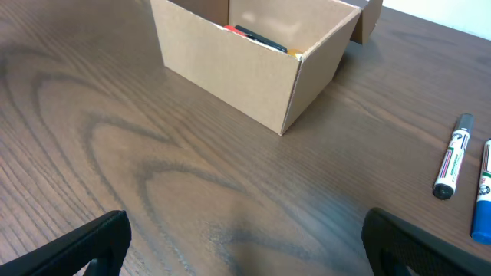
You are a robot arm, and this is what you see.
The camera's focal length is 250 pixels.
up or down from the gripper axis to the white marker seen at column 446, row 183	down
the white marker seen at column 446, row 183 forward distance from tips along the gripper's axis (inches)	4.9
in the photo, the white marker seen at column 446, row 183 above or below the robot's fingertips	above
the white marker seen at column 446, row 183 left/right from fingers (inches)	right 7.6
